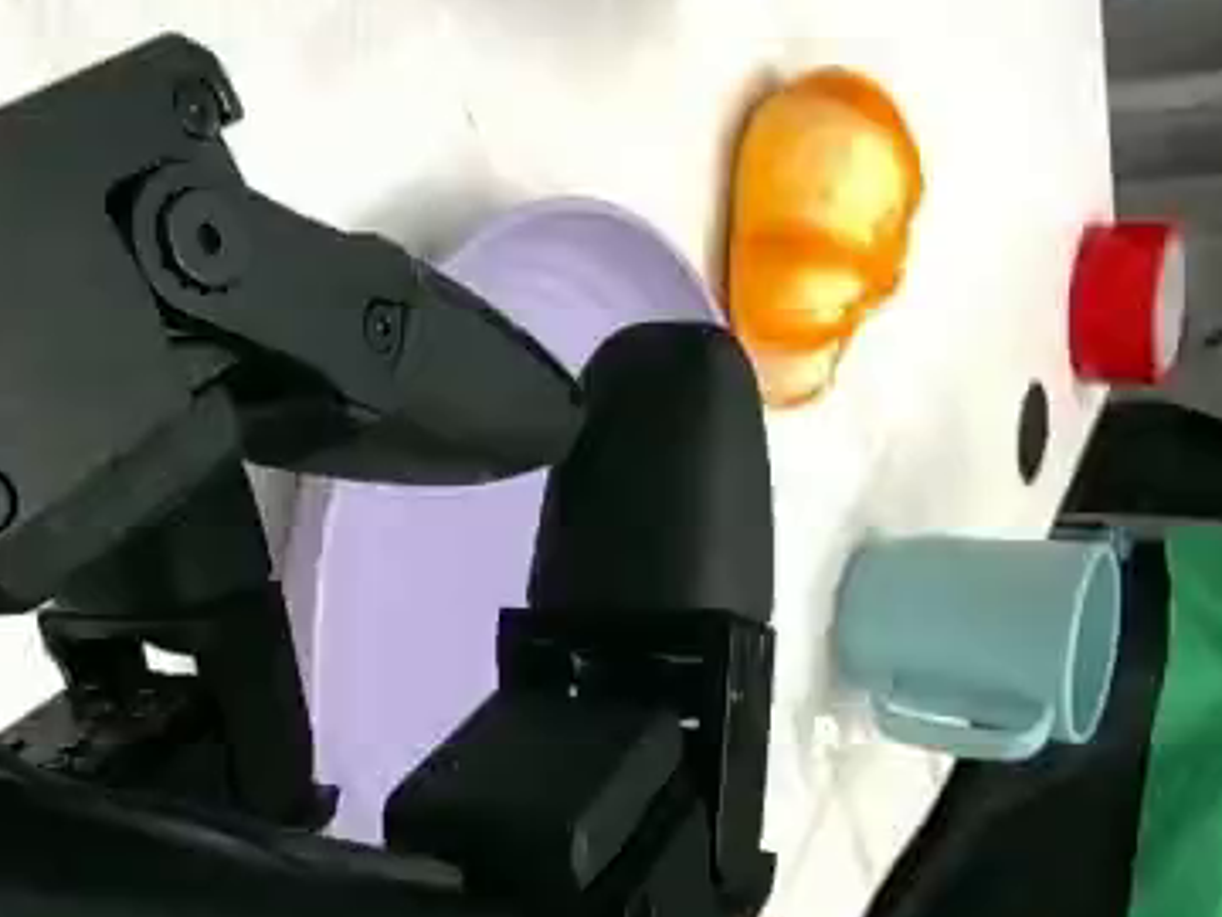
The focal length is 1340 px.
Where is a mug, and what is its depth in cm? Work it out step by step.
Position in the image: (982, 640)
Endpoints: (832, 642), (1114, 654)
Span in the image = √((1114 - 832)² + (654 - 642)²) = 282 px
Physical span ≈ 11.2 cm
Depth = focal length × physical span / span in the image = 1340 × 11.2 / 282 = 53.2 cm
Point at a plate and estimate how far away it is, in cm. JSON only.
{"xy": [504, 517], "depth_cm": 33.5}
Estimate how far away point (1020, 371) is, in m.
0.714
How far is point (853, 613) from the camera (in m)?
0.535
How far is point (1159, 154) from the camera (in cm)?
209.9
